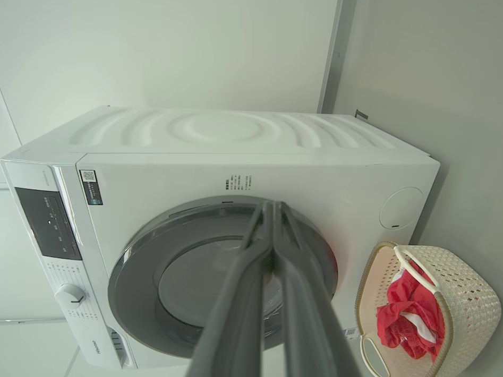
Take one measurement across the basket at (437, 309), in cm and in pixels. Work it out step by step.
Physical span ≈ 28.3 cm
Endpoints: (355, 309), (500, 309)
Span in the image = 500 - 355 = 145 px
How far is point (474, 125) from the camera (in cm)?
47.1
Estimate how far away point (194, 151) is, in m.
0.445
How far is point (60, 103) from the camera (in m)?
0.864
